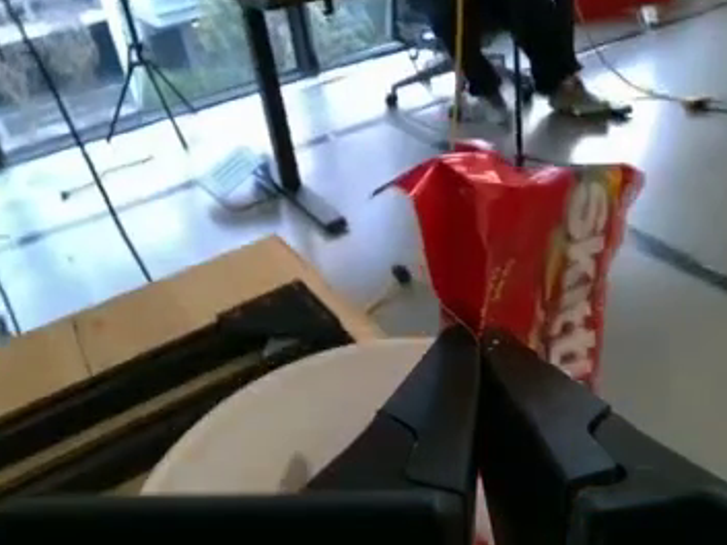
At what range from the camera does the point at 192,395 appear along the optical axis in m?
0.39

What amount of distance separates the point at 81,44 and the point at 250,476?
327.3 cm

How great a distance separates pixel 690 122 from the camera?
2.59m

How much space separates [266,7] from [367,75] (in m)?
1.55

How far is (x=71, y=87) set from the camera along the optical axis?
3.14 meters

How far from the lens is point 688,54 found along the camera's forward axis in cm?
321.0

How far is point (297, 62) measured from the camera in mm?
3382

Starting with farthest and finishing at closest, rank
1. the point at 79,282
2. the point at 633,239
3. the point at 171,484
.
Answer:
the point at 79,282 → the point at 633,239 → the point at 171,484

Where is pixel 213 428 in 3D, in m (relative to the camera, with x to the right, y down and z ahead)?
(-0.048, 0.051, 0.225)

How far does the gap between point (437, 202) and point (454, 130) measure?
258.7 cm

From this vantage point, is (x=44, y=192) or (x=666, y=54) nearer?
(x=44, y=192)

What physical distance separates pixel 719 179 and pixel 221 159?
1.93m

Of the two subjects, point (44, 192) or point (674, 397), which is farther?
point (44, 192)

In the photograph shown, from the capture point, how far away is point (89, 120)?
10.610 ft

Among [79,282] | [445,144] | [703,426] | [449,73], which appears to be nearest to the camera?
[703,426]

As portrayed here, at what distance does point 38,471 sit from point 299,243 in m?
1.89

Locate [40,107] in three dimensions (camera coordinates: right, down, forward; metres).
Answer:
(-1.467, -0.755, 3.141)

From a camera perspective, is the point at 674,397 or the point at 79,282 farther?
the point at 79,282

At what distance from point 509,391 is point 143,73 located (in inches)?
134.57

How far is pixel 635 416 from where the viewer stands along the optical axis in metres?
1.43

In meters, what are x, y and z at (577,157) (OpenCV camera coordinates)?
(0.816, -0.438, 2.475)

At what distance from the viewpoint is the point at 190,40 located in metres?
3.19

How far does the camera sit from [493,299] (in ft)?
0.34
